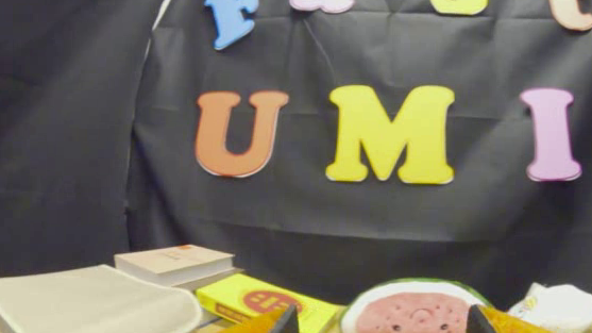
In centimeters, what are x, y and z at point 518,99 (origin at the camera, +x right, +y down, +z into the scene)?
(60.2, -21.6, 78.4)

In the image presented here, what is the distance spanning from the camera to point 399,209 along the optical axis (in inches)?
34.56

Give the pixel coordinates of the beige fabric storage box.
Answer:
[87, 321]

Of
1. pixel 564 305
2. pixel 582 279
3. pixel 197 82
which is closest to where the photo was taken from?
pixel 564 305

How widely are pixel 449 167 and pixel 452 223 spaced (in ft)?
0.572

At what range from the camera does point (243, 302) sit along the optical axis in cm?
63.9

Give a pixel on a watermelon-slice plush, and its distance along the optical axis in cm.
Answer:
(410, 311), 54.5 cm

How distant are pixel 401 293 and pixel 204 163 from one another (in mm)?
798

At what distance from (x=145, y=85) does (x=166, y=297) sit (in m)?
1.057

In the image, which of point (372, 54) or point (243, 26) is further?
point (243, 26)

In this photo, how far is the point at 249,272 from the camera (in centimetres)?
102.2

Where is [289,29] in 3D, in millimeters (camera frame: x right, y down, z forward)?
(-47, -524, 1079)

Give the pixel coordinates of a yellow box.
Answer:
(270, 304)

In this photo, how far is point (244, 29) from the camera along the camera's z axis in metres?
1.134

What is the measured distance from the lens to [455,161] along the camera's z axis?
0.837 meters

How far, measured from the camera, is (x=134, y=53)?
1174 millimetres

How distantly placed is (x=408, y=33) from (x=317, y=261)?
818mm

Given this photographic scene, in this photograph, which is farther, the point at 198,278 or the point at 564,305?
the point at 198,278

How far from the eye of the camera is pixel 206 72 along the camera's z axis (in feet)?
3.883

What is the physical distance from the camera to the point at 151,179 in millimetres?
1182
